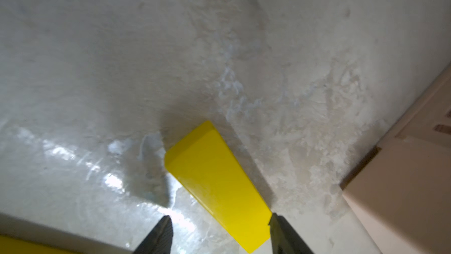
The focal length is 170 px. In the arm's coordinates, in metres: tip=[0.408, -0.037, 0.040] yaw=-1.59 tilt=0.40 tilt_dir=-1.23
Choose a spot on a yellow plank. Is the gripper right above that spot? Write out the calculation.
Yellow plank: pixel (201, 162)
Where the gripper would land: (225, 220)
Gap right in the image ≈ -0.012 m
Gap up in the image ≈ 0.038 m
Image right, in the arm's axes = (cos(yaw), sin(yaw)) = (cos(-1.59), sin(-1.59)) = (-0.019, -1.000)
Image up, in the arm's axes = (-sin(yaw), cos(yaw)) = (1.000, -0.019)
Move = gap right · image right + gap up · image up = -0.012 · (-0.019, -1.000) + 0.038 · (1.000, -0.019) = (0.038, 0.011) m
Target = tip + move = (0.408, -0.037) + (0.038, 0.011) = (0.446, -0.026) m
Length of the move = √(0.038² + 0.011²) = 0.040 m
Lined up (within 0.02 m)? 0.040 ≥ 0.02, so no
